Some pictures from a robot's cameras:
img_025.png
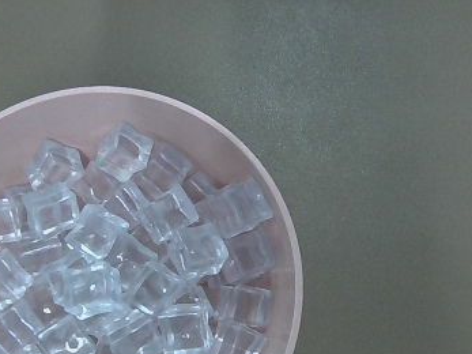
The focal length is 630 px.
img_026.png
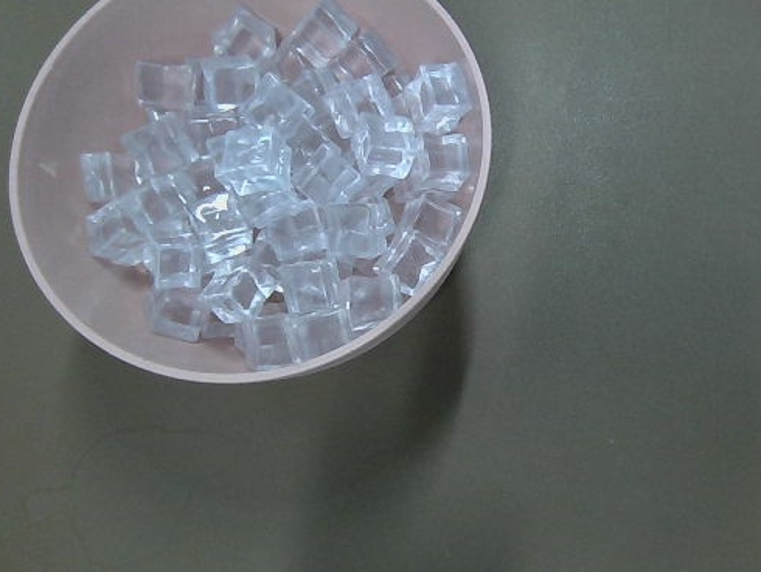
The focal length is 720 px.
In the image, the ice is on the left.
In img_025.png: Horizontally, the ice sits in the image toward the left.
